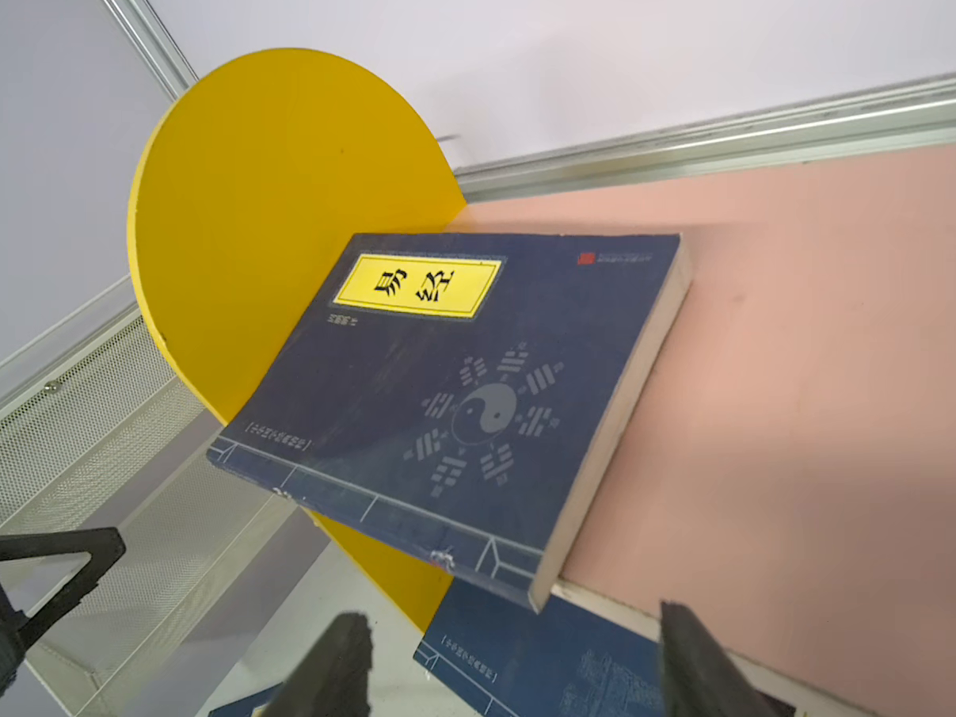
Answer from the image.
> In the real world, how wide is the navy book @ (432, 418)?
about 12.3 cm
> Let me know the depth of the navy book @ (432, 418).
about 19.3 cm
